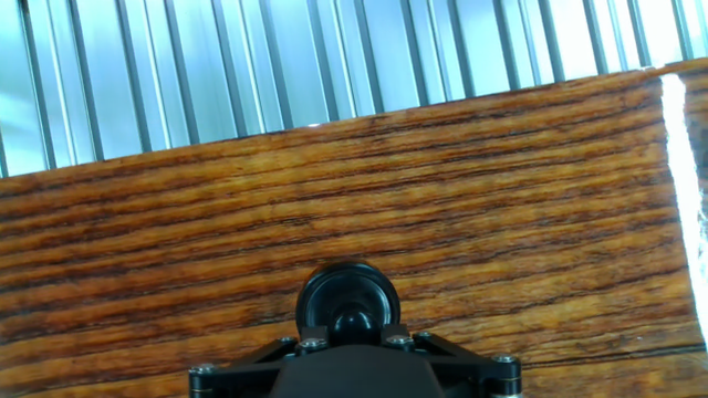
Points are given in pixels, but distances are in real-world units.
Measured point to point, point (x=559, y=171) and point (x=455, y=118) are 10 centimeters apart.
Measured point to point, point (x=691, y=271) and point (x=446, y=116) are 26 centimeters apart.
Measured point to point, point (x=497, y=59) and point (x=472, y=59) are 2 centimeters apart.
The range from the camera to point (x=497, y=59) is 44 centimeters.
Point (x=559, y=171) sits 44 centimeters from the camera.
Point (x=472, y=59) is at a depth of 44 centimeters.
